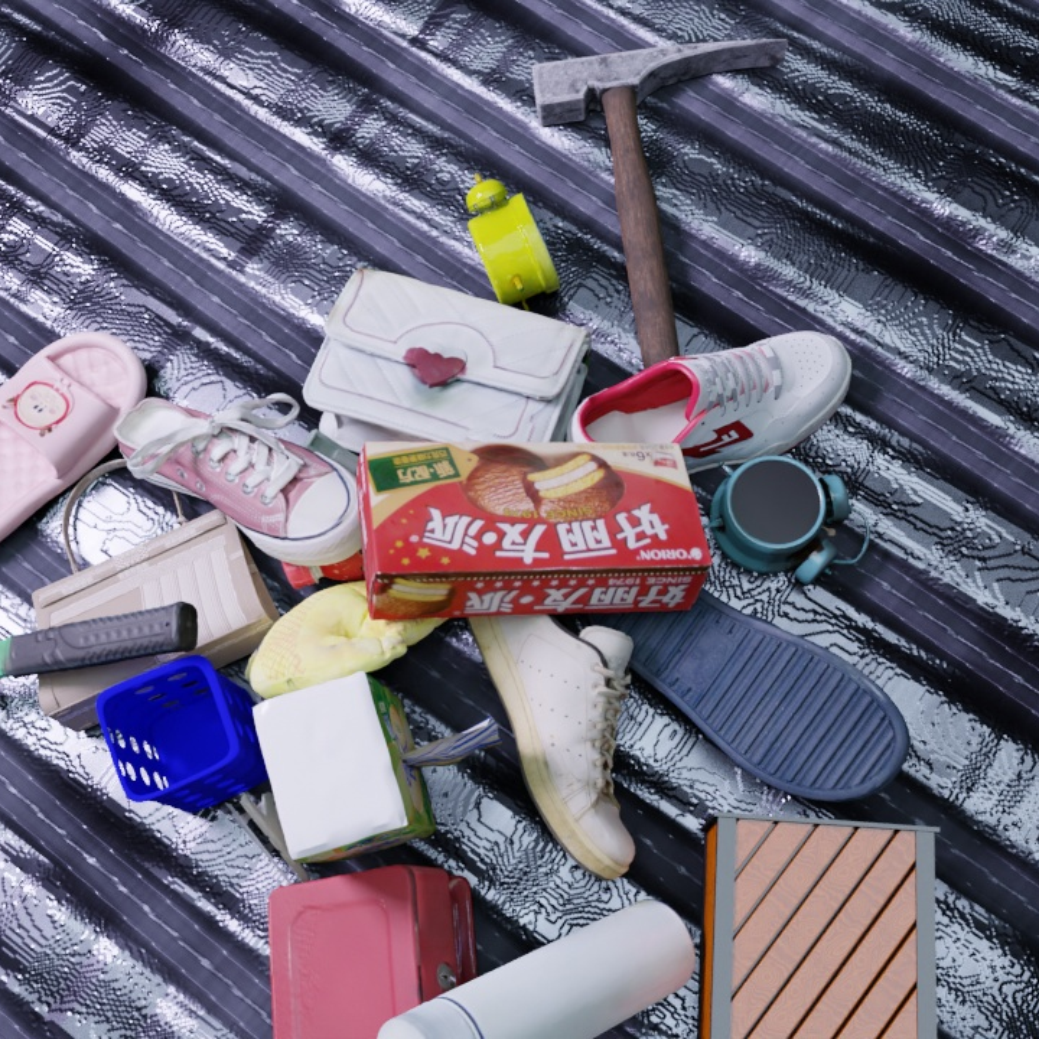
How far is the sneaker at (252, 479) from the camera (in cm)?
99.3
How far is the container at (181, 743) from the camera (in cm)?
95.2
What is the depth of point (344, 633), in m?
0.921
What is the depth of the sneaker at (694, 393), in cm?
101.1
